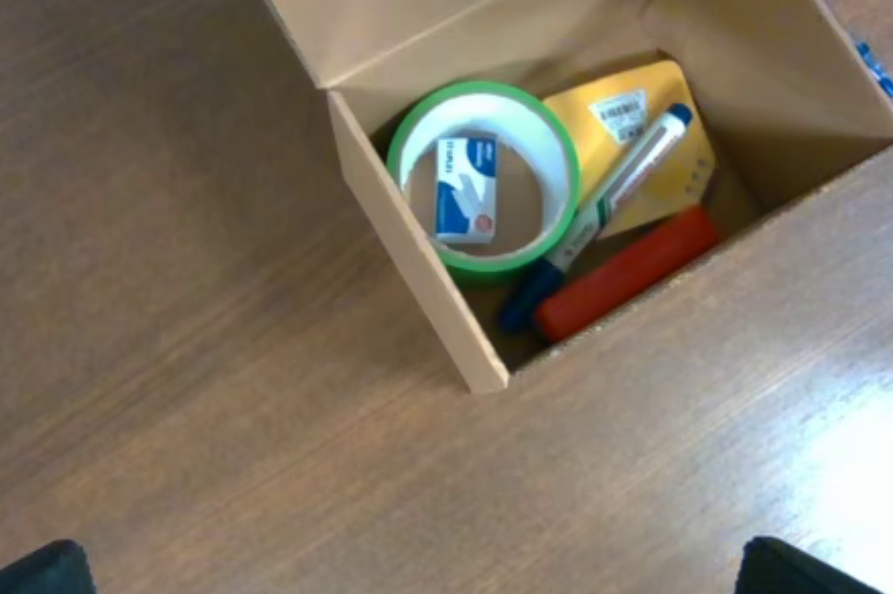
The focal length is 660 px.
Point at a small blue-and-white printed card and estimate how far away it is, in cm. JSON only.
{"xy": [467, 193], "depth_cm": 33.2}
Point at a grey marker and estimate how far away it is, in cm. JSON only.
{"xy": [636, 161], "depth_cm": 32.8}
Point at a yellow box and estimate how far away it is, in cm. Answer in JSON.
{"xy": [626, 112], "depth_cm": 33.9}
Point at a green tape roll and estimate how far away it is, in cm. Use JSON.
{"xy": [484, 96], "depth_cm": 30.6}
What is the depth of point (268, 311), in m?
0.342
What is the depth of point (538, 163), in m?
0.334
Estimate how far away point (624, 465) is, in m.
0.340
